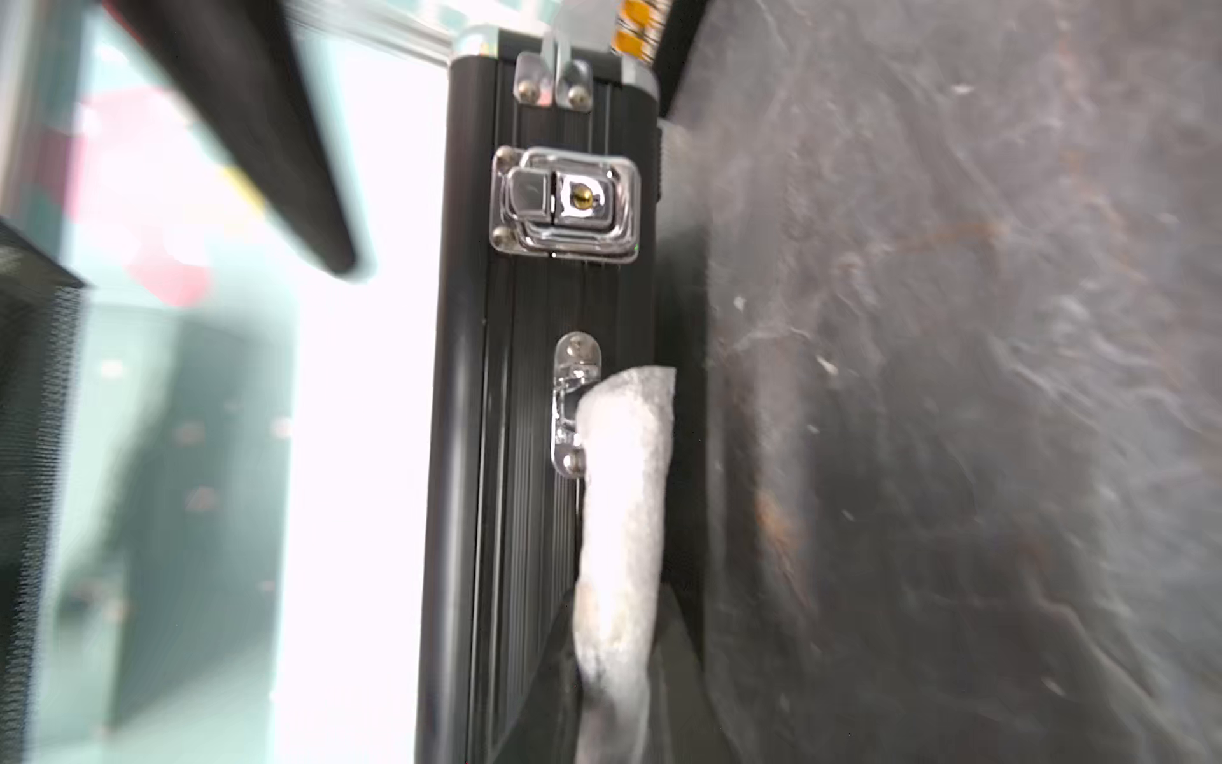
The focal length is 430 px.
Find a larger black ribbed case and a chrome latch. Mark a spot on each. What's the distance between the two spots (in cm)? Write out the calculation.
Larger black ribbed case: at (503, 539), depth ≈ 10.6 cm
Chrome latch: at (566, 197), depth ≈ 11.2 cm
Difference across the image ≈ 8.3 cm
Depth difference = 11.2 - 10.6 = 0.6 cm
Total distance = √(difference across the image² + depth difference²) = √(8.3² + 0.6²) = 8.3 cm
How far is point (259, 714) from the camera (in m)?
0.395
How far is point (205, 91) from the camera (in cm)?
6.1
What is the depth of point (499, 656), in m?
0.103
